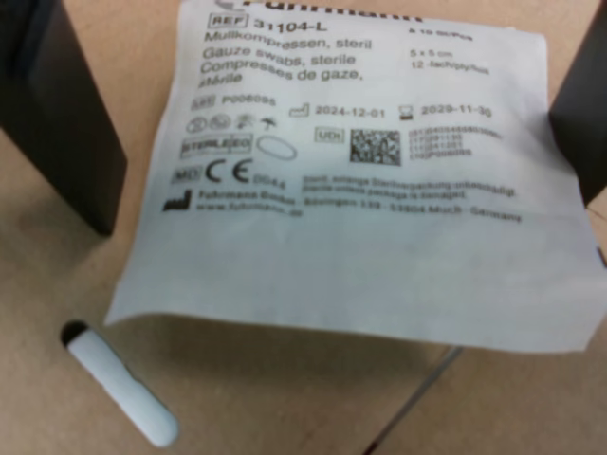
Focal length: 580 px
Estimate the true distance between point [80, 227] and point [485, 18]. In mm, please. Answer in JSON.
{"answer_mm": 120}
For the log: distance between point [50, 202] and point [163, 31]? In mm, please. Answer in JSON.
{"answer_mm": 55}
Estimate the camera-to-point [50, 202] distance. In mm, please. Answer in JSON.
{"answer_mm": 125}
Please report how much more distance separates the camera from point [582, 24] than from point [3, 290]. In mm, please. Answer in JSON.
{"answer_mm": 53}
